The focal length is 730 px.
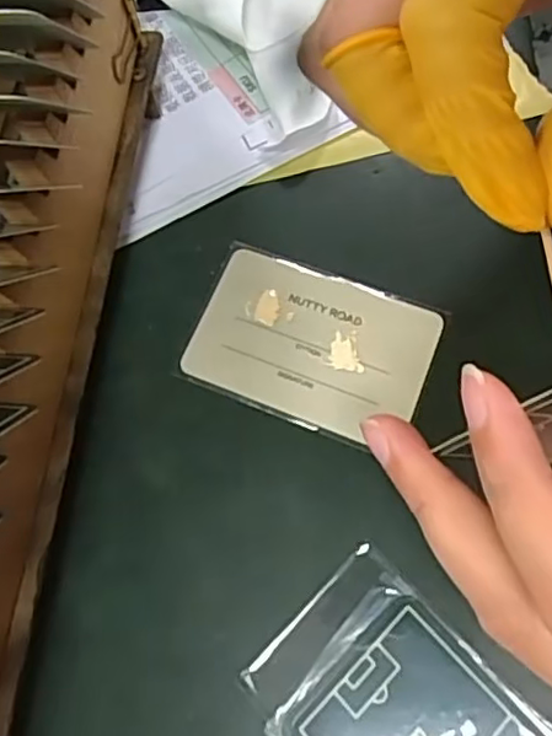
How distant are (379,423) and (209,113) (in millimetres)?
180

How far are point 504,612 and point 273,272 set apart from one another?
0.493 ft

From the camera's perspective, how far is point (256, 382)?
268mm

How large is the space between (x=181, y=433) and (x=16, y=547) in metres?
0.063

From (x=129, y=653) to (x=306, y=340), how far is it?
11.6 cm

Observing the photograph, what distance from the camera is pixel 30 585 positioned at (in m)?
0.237

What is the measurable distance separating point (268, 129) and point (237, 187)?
0.097 ft

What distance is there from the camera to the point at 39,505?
242 millimetres

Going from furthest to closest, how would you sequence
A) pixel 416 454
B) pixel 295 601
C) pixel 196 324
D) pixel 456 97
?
pixel 196 324
pixel 295 601
pixel 416 454
pixel 456 97

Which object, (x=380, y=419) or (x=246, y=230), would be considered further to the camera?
(x=246, y=230)

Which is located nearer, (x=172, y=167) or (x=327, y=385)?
(x=327, y=385)

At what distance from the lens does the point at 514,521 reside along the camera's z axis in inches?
5.88

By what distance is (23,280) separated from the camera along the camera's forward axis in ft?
0.822

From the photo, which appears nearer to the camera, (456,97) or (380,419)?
(456,97)

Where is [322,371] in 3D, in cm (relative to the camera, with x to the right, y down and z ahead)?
(1.7, 0.0, 26.6)

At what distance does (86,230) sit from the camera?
0.855 feet

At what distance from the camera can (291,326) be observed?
272mm

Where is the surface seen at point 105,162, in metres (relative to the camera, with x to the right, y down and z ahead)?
(-0.063, -0.077, 0.261)

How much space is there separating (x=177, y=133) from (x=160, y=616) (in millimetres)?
188

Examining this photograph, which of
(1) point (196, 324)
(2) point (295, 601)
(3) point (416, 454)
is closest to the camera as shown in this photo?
(3) point (416, 454)

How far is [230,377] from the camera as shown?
269 millimetres

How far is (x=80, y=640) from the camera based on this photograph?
0.808ft

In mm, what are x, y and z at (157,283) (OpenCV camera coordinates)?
(-46, -35, 286)
